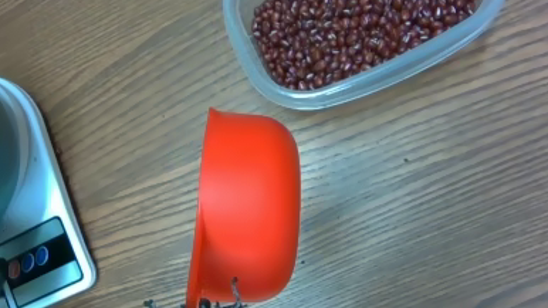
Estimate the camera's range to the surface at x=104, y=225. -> From the lens, the surface at x=104, y=225 is about 36.4 cm away.
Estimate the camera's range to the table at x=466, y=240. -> From the lens, the table at x=466, y=240 is about 32.7 cm away.
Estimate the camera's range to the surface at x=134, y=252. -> From the lens, the surface at x=134, y=252 is about 35.7 cm away.
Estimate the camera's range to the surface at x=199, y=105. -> From the lens, the surface at x=199, y=105 is about 37.0 cm away.
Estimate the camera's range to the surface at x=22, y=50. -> From the lens, the surface at x=22, y=50 is about 40.5 cm away.
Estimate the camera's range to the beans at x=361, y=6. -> From the lens, the beans at x=361, y=6 is about 31.7 cm away.
